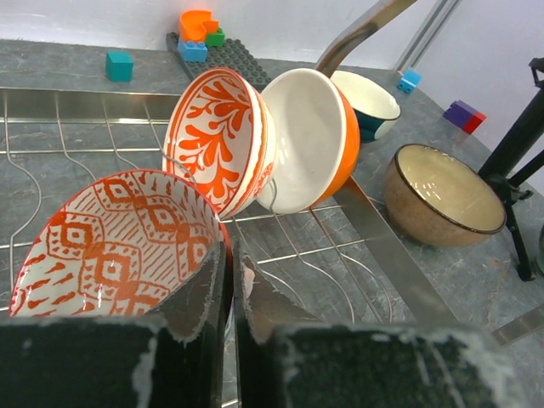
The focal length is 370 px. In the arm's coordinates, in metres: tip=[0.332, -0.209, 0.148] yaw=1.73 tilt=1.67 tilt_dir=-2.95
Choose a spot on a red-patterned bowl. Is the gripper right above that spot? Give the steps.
Red-patterned bowl: at (121, 246)
Spot straight below the gripper: (170, 375)
Gap right in the picture ~ -0.045 m
Gap up in the picture ~ 0.025 m
Picture right, in the arm's axes = (cos(yaw), sin(yaw)) = (cos(1.73), sin(1.73)) = (-0.159, 0.987)
Picture up, in the arm's axes = (-sin(yaw), cos(yaw)) = (-0.987, -0.159)
Move = gap right * picture right + gap up * picture up = -0.045 * (-0.159, 0.987) + 0.025 * (-0.987, -0.159) = (-0.018, -0.048) m
Goal = tip + move = (0.332, -0.209) + (-0.018, -0.048) = (0.314, -0.257) m
Length of the move = sqrt((-0.018)**2 + (-0.048)**2) = 0.051 m
Lined up (within 0.02 m)? 0.051 >= 0.02, so no
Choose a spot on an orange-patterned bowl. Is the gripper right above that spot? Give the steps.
Orange-patterned bowl: at (219, 142)
Spot straight below the gripper: (170, 375)
Gap right in the picture ~ 0.010 m
Gap up in the picture ~ 0.170 m
Picture right, in the arm's axes = (cos(yaw), sin(yaw)) = (cos(1.73), sin(1.73)) = (-0.159, 0.987)
Picture up, in the arm's axes = (-sin(yaw), cos(yaw)) = (-0.987, -0.159)
Move = gap right * picture right + gap up * picture up = 0.010 * (-0.159, 0.987) + 0.170 * (-0.987, -0.159) = (-0.169, -0.017) m
Goal = tip + move = (0.332, -0.209) + (-0.169, -0.017) = (0.163, -0.226) m
Length of the move = sqrt((-0.169)**2 + (-0.017)**2) = 0.170 m
Lined up (within 0.02 m)? 0.170 >= 0.02, so no
